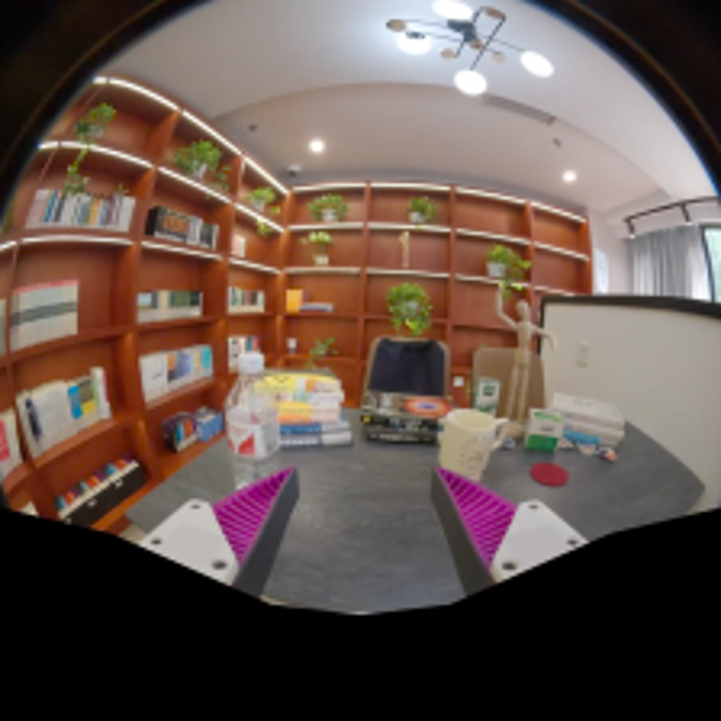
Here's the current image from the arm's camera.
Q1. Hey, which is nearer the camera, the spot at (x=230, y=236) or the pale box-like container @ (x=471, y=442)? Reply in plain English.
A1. The nearer one is the pale box-like container @ (x=471, y=442).

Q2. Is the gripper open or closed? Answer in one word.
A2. Open

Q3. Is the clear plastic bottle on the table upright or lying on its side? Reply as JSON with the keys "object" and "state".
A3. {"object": "clear plastic bottle", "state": "upright"}

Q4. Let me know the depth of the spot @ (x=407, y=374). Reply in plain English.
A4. Somewhere near 1.24 m.

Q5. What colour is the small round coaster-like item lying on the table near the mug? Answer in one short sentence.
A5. The small round item is red.

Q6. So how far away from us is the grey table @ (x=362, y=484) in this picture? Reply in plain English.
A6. The grey table @ (x=362, y=484) sits about 0.43 m away.

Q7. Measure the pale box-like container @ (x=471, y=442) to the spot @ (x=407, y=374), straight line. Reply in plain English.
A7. That's roughly 0.84 m.

